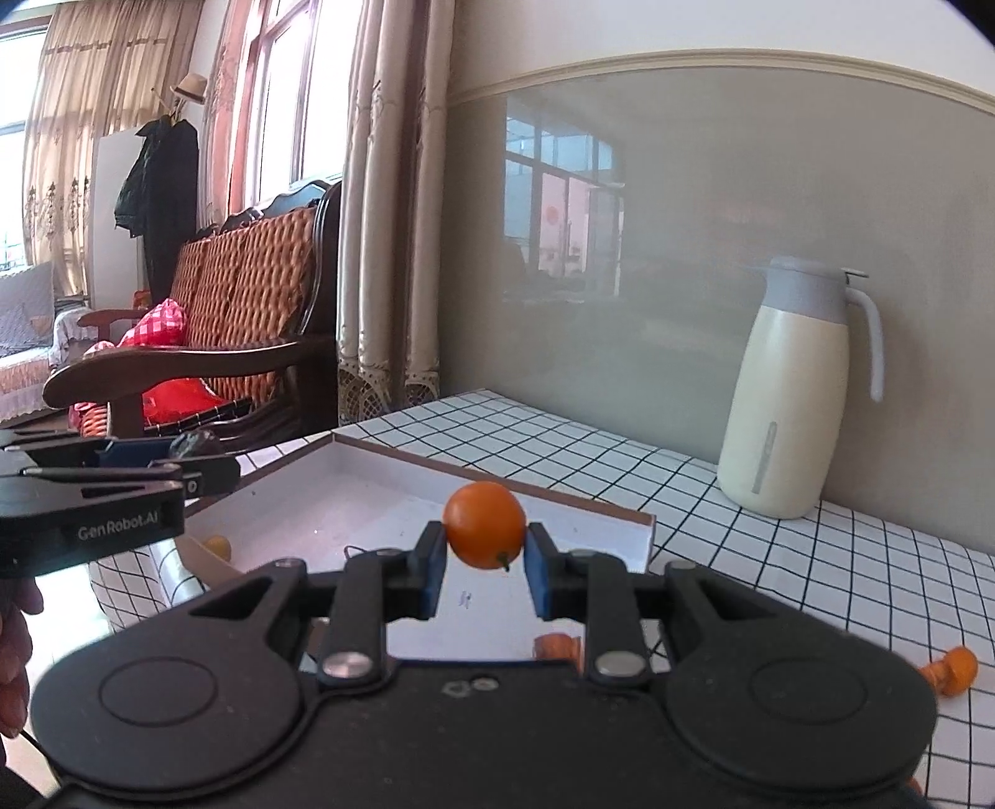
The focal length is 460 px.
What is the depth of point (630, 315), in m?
0.610
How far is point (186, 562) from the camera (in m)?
0.297
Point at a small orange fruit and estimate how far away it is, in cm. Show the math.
Pixel: (482, 515)
Edges: (443, 524), (525, 526)
Apparent span = sqrt((525 - 443)^2 + (526 - 524)^2) = 82 px
Physical span: about 2.5 cm
Depth = focal length * physical span / apparent span = 460 * 2.5 / 82 = 14.0 cm
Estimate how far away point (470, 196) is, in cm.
74.9
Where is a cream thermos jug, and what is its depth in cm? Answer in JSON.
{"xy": [782, 430], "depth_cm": 39.8}
